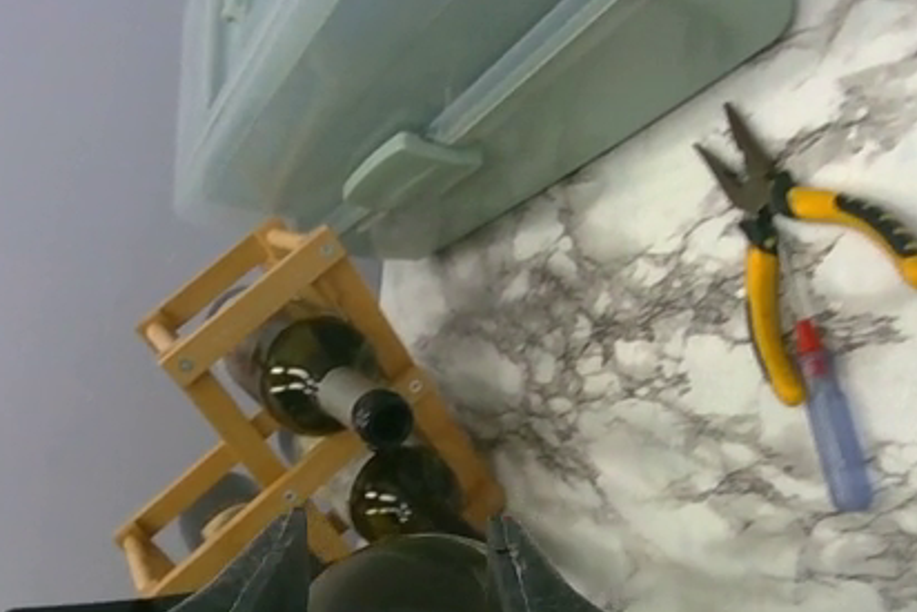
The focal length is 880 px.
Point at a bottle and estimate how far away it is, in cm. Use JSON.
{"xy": [306, 363], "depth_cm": 49.5}
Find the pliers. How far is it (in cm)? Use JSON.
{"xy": [766, 192], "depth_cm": 40.5}
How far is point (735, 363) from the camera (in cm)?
43.0
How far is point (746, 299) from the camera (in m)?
0.410
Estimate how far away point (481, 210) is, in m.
0.617
